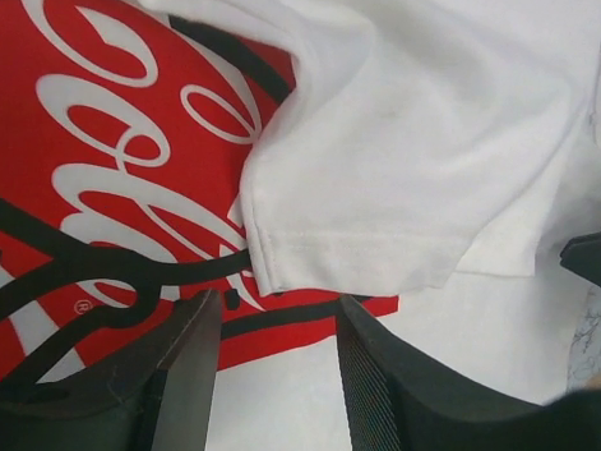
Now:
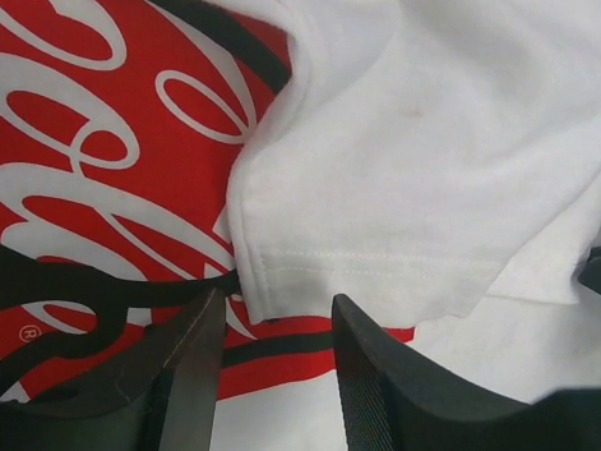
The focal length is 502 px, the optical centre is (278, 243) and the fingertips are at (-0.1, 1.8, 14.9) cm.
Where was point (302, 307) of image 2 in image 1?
[304, 281]
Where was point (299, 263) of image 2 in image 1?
[300, 243]
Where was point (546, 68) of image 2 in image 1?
[498, 75]
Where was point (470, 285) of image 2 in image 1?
[443, 259]
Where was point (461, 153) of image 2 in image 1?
[430, 147]
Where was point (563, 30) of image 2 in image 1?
[509, 44]
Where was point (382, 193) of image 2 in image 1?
[366, 183]
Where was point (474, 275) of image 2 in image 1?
[445, 250]
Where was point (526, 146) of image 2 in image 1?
[484, 141]
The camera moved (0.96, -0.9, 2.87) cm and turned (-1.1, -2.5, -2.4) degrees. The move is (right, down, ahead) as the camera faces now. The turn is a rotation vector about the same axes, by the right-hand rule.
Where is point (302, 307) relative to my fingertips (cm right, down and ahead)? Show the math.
Same point in image 1: (304, 281)
Lens distortion: small
With the camera's turn undone = (304, 281) rotated by (1.1, 2.5, 2.4) degrees = (325, 273)
Disparity in y = 273 - 307 = -34 px
Pixels from centre = 273 - 243 = 30 px
Depth = (focal length * move down - pixels from centre * move ahead) / disparity = (502 * (-0.9) - 30 * 2.87) / (-34) = (-451.8 - 86.1) / (-34) = -537.9 / (-34) = 15.8 cm
Right of the camera = (x - centre x) * depth / focal length = (302 - 278) * 15.8 / 502 = 0.8 cm
Down from the camera = (y - centre y) * depth / focal length = (307 - 243) * 15.8 / 502 = 2.0 cm
From the fingertips = (right, down, depth) - fingertips = (0.8, 2.0, 15.8) - (-0.1, 1.8, 14.9) = (0.9, 0.2, 0.9) cm
Would closing now pinch that exact spot? yes
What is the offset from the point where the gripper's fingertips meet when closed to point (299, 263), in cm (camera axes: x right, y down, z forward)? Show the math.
Same point in image 1: (300, 243)
Lens distortion: small
With the camera's turn undone = (300, 243) rotated by (1.1, 2.5, 2.4) degrees = (322, 235)
Disparity in y = 235 - 263 = -28 px
Pixels from centre = 235 - 243 = -8 px
Depth = (focal length * move down - pixels from centre * move ahead) / disparity = (502 * (-0.9) - (-8) * 2.87) / (-28) = (-451.8 - (-22.96)) / (-28) = -428.84 / (-28) = 15.3 cm
Right of the camera = (x - centre x) * depth / focal length = (299 - 278) * 15.3 / 502 = 0.6 cm
Down from the camera = (y - centre y) * depth / focal length = (263 - 243) * 15.3 / 502 = 0.6 cm
From the fingertips = (right, down, depth) - fingertips = (0.6, 0.6, 15.3) - (-0.1, 1.8, 14.9) = (0.7, -1.2, 0.4) cm
Would closing now pinch that exact spot? maybe
